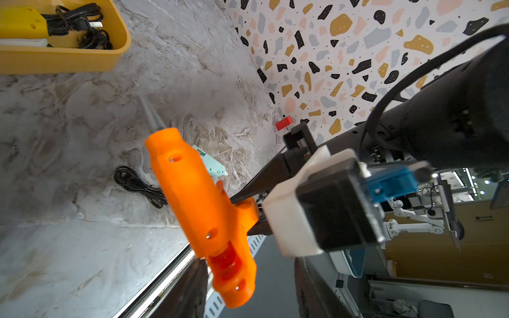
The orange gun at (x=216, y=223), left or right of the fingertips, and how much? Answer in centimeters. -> That's 2 cm left.
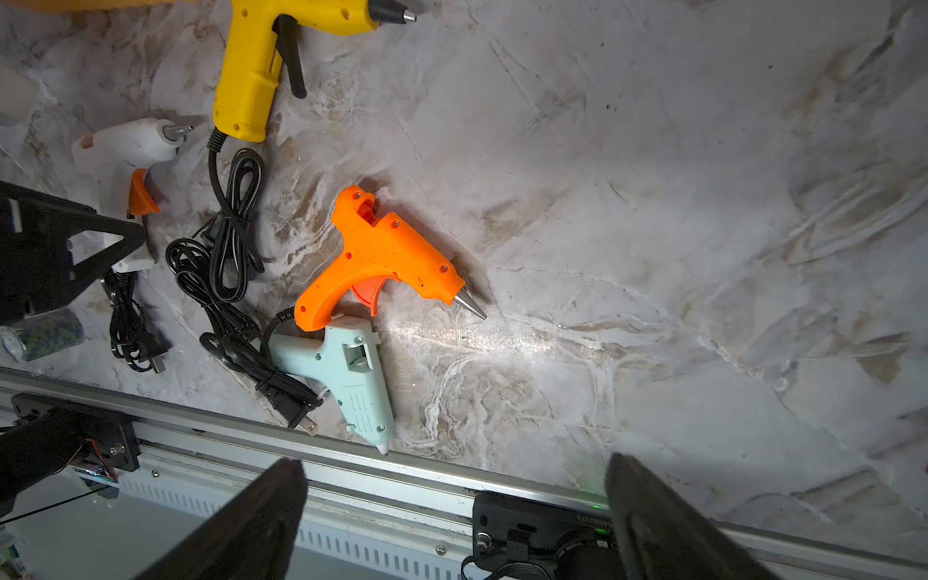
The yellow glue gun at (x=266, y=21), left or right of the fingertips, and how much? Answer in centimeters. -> That's 12 cm left.
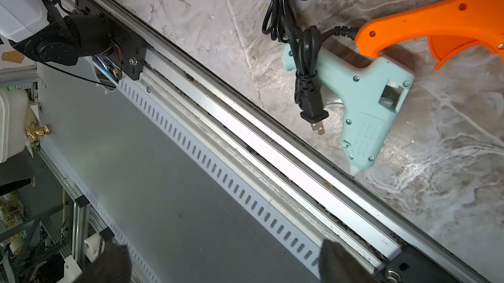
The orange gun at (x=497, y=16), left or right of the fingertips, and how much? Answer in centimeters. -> That's 18 cm right.
